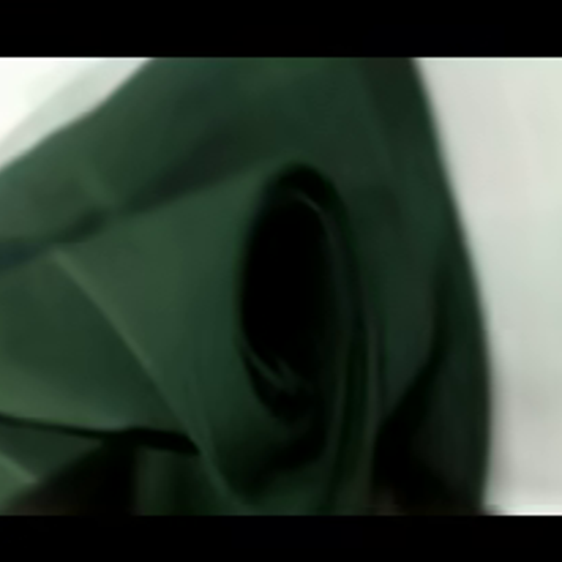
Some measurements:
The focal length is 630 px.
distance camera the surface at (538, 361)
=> About 136 mm.
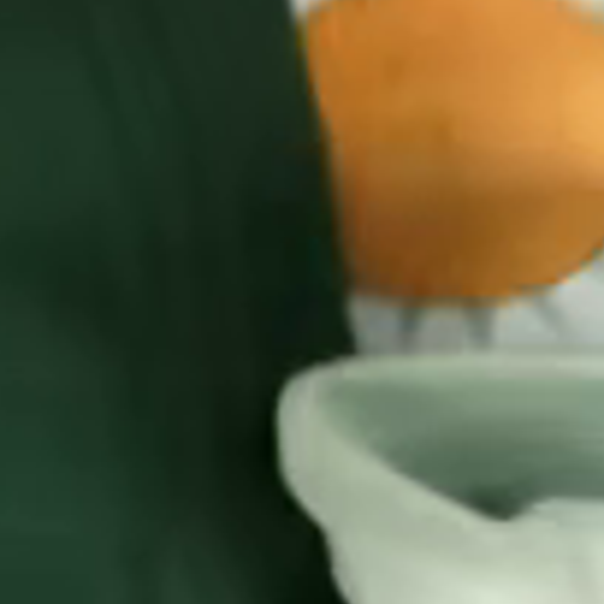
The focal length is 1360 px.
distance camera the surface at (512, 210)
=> About 148 mm.
